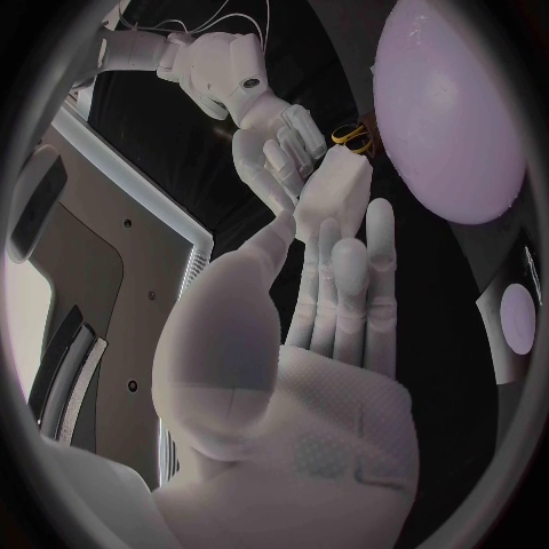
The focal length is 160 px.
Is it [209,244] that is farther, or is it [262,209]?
[209,244]

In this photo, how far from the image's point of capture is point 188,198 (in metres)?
1.212

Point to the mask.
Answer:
[334, 195]

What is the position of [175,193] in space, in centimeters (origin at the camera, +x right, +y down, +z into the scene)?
(-92.1, -59.9, 116.9)

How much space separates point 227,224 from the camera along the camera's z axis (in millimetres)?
1375

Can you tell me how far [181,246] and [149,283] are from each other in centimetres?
41.0

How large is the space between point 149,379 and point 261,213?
1337 millimetres

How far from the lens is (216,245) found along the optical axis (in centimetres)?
146.2

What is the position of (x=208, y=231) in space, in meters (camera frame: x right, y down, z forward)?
(-0.708, -0.369, 1.511)

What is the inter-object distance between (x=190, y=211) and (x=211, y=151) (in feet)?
2.072

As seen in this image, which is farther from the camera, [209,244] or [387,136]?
[209,244]

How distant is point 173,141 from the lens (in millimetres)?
783

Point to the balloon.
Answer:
(452,109)

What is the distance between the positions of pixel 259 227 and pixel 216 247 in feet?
2.005

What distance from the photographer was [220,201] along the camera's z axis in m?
1.223

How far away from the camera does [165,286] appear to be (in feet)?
3.662

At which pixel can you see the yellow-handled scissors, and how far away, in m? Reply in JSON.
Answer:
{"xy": [351, 137], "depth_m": 0.256}

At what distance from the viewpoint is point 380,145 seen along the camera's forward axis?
232 mm

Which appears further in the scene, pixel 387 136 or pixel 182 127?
pixel 182 127

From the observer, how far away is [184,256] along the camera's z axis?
130.3cm
